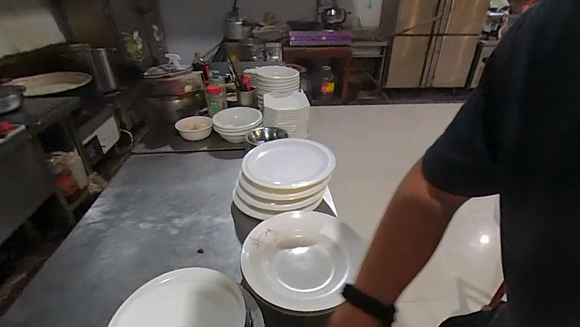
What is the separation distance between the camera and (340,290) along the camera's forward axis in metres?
0.64

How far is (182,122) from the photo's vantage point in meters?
1.38

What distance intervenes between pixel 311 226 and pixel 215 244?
0.28m

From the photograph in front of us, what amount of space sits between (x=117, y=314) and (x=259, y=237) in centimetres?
35.6

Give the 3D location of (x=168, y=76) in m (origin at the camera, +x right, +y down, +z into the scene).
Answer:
(-0.608, -0.438, 1.479)

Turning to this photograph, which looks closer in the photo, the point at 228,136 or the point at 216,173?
the point at 216,173

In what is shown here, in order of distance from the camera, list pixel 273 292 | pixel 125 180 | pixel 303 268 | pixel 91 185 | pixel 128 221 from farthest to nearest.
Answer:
1. pixel 91 185
2. pixel 125 180
3. pixel 128 221
4. pixel 303 268
5. pixel 273 292

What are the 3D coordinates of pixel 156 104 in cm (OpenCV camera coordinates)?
(-67.3, -29.5, 148.0)

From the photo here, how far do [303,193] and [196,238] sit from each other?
337 millimetres

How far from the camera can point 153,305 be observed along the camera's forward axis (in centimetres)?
54.8

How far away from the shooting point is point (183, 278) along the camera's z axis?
0.60 meters

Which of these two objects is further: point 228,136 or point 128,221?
point 228,136

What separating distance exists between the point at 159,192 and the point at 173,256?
33.4cm

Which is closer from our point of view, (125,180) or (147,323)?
(147,323)

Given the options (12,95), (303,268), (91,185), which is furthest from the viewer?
(91,185)

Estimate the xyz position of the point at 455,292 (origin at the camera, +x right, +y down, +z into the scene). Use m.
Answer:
(0.873, 0.682, 1.553)

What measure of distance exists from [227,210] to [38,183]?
143.7 centimetres

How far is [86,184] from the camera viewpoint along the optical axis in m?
2.19

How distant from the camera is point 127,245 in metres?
0.83

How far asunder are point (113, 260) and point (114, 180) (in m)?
0.40

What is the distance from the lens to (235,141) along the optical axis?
137.3 centimetres

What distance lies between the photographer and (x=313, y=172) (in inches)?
35.93

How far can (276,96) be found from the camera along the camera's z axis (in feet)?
5.23
